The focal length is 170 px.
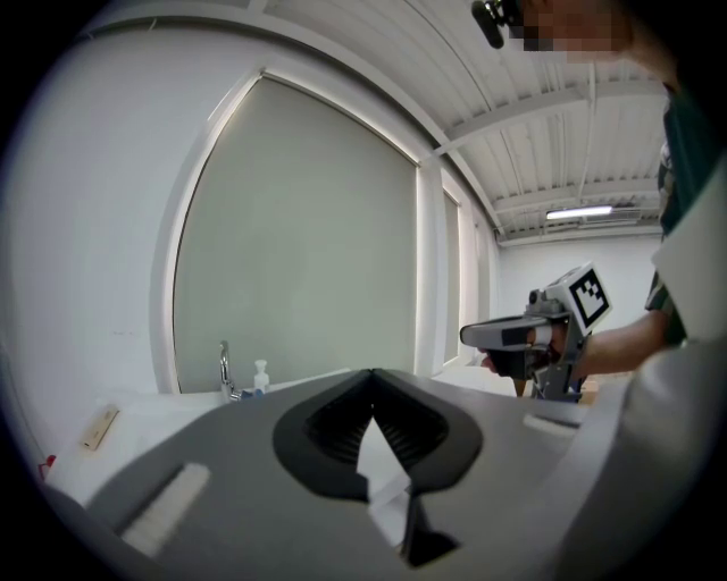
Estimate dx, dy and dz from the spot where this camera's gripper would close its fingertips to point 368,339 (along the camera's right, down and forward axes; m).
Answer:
(0.004, 0.274, 0.955)

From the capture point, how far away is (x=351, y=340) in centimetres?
98.0

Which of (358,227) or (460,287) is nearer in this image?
(358,227)

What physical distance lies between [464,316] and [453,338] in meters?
0.351

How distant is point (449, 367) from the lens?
71.09 inches

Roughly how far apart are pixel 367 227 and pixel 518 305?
12.664 feet

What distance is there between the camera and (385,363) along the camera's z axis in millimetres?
1164

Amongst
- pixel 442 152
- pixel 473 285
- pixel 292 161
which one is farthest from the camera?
pixel 473 285

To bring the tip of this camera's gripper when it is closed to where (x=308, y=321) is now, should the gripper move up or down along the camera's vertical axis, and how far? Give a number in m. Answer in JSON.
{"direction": "down", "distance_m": 0.111}

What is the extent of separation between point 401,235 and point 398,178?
1.748ft

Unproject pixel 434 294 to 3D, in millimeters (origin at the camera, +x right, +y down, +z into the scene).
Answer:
(554, 49, 1348)

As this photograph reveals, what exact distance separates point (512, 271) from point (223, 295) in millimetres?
4612

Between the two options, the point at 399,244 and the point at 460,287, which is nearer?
the point at 399,244

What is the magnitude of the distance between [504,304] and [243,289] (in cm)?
442.3

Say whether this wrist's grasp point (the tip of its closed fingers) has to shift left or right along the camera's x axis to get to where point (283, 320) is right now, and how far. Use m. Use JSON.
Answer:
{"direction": "left", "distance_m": 0.390}

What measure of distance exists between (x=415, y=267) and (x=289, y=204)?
105.9 cm

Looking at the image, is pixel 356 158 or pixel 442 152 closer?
pixel 356 158

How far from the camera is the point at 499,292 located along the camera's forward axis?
308.6 cm

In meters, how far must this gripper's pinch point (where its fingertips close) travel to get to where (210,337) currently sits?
0.770

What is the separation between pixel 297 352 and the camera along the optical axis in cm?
76.7

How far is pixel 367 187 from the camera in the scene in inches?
43.09

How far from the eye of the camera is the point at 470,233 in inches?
81.46

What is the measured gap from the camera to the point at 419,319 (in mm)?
1417

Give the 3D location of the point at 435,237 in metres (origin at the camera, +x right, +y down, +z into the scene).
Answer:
(0.588, -0.436, 1.379)

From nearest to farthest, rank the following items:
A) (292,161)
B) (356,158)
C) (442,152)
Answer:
(292,161) → (356,158) → (442,152)

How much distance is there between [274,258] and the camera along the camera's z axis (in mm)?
715

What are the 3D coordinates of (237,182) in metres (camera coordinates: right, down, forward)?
(-0.579, -0.480, 0.591)
